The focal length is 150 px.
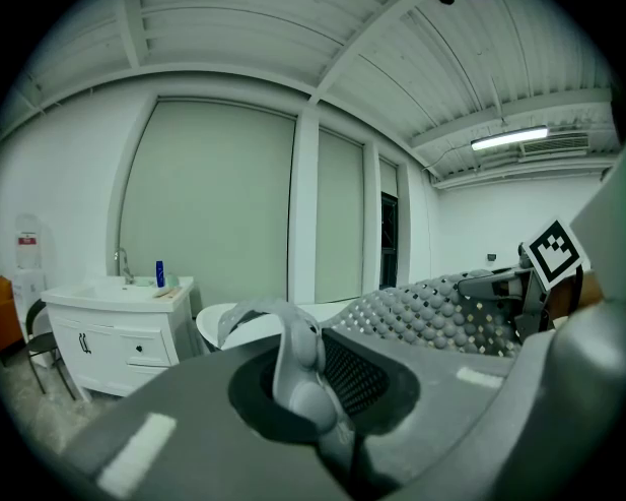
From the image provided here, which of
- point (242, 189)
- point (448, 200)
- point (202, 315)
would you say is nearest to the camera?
point (202, 315)

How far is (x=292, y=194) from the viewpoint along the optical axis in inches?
51.95

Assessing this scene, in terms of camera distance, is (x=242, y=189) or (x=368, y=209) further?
(x=368, y=209)

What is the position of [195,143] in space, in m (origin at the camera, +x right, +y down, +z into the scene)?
(-0.974, -0.882, 0.938)

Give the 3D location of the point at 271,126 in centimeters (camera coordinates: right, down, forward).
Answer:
(-40.4, -119.2, 122.0)

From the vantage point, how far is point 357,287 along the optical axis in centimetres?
174.5

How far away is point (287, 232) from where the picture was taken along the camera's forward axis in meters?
1.371

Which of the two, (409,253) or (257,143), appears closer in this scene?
(257,143)

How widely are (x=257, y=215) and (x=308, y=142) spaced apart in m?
0.849

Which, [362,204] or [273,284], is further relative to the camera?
[362,204]

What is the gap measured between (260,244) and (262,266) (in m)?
0.191

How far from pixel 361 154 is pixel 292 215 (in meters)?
1.295

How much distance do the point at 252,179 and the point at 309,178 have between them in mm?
504

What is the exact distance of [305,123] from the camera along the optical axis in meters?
1.262

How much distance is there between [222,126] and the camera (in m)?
1.021

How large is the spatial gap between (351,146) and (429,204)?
171.4cm

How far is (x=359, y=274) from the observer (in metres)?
1.753

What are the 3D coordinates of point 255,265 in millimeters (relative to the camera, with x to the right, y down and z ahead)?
(-486, 128, 1243)

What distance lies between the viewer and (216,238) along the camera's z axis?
109.0cm

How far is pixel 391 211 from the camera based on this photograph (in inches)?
84.01

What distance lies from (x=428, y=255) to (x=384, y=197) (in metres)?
1.262

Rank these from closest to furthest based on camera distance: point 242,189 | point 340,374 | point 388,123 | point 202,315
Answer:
point 340,374
point 202,315
point 242,189
point 388,123

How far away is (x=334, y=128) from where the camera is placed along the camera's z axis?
1.486 metres
